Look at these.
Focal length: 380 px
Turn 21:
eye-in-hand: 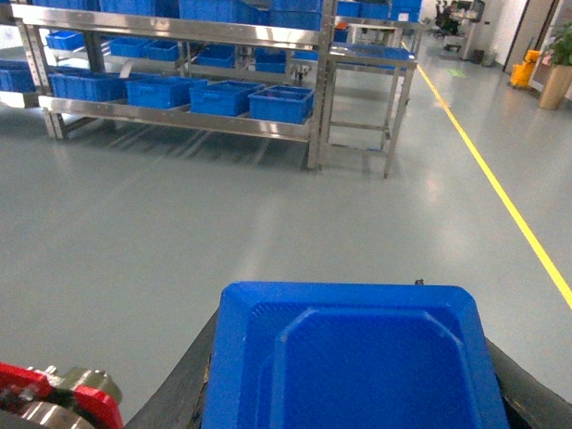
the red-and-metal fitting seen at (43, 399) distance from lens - 37.1 centimeters.
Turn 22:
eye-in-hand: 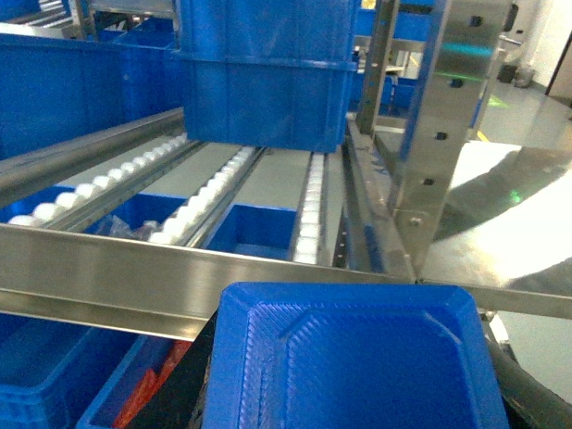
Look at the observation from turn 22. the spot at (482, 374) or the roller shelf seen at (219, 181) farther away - The roller shelf seen at (219, 181).
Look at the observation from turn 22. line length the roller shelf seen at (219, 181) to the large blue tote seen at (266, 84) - 25.7 centimeters.
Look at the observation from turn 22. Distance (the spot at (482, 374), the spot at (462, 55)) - 32.3 centimeters.
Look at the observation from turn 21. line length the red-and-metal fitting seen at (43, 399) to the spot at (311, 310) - 42.6 centimeters.
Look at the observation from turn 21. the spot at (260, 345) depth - 6.4 centimeters.
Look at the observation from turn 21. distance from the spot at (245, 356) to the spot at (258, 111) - 239.8 centimeters.
